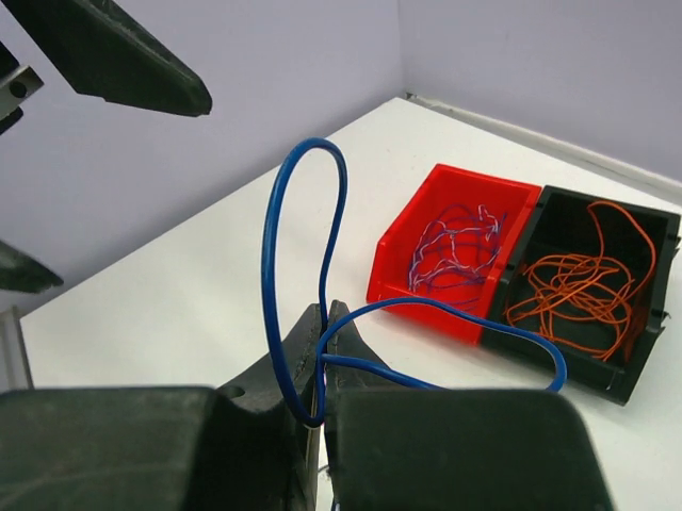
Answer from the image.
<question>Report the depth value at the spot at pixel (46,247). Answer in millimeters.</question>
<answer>568</answer>
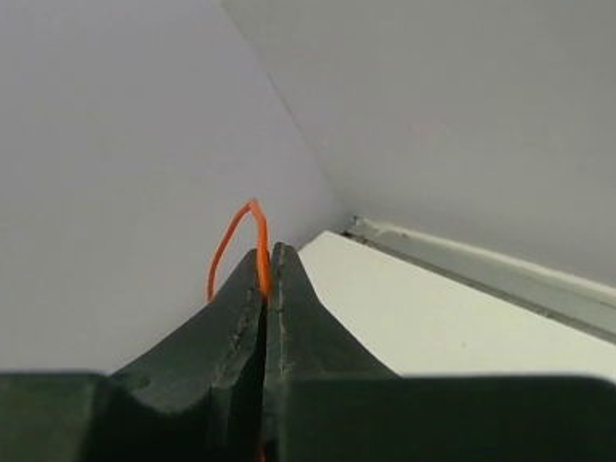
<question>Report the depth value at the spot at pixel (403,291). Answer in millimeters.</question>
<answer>581</answer>
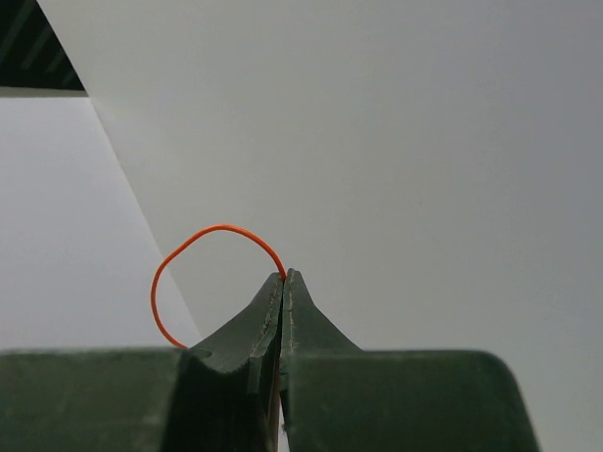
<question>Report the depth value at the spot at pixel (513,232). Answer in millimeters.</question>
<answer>410</answer>
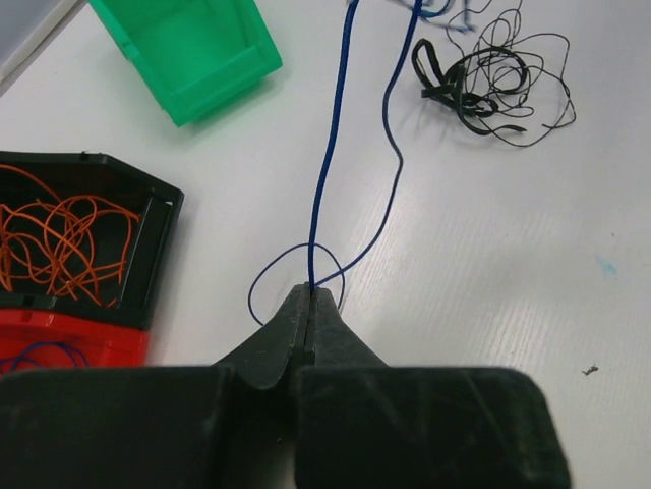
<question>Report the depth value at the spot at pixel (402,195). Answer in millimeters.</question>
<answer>351</answer>
